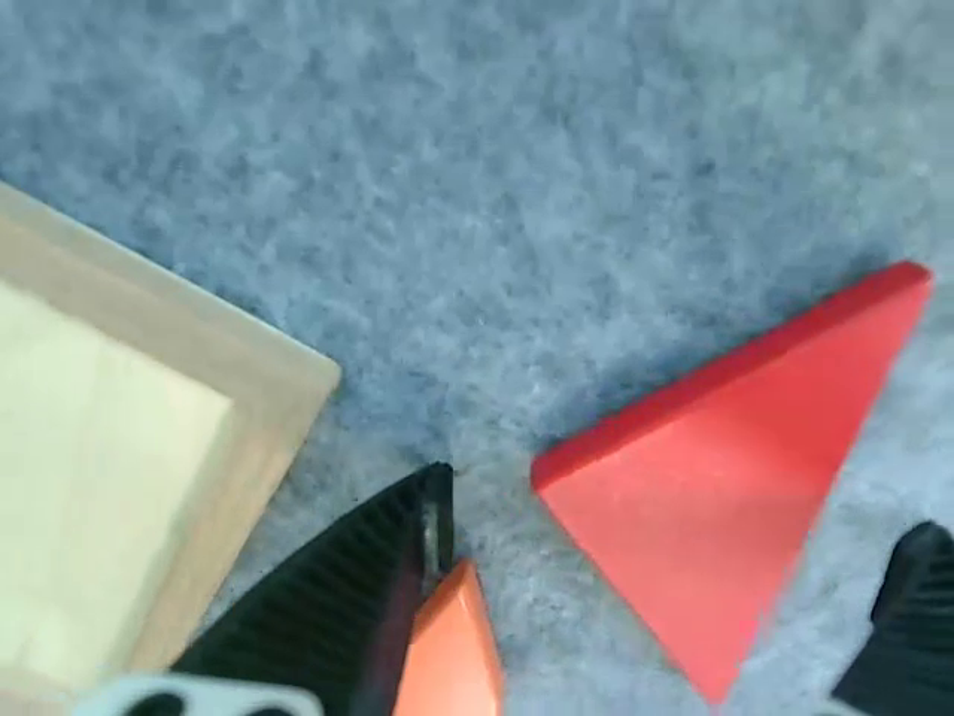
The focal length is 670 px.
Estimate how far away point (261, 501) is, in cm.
12.0
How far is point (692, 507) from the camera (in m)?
0.108
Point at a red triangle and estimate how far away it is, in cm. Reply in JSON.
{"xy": [731, 478], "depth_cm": 10.6}
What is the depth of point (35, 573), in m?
0.137
